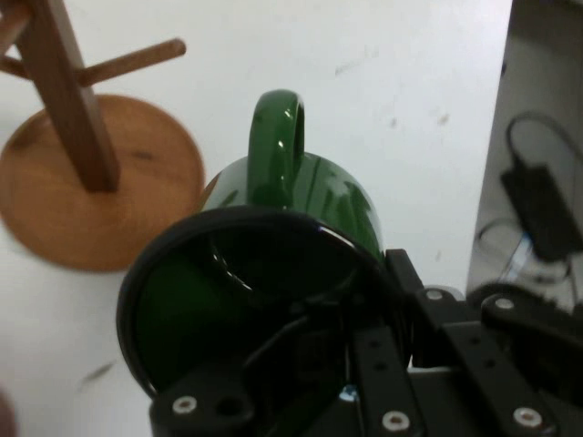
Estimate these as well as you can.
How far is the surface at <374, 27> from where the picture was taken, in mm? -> 531 millimeters
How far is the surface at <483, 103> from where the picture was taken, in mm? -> 516 millimeters
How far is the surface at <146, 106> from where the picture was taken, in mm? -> 455 millimeters
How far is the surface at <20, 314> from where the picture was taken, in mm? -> 372 millimeters
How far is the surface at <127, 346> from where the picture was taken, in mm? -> 164 millimeters
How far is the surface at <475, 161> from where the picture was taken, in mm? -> 489 millimeters
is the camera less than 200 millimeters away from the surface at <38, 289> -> nope
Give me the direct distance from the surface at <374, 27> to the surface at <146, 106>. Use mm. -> 232 millimeters
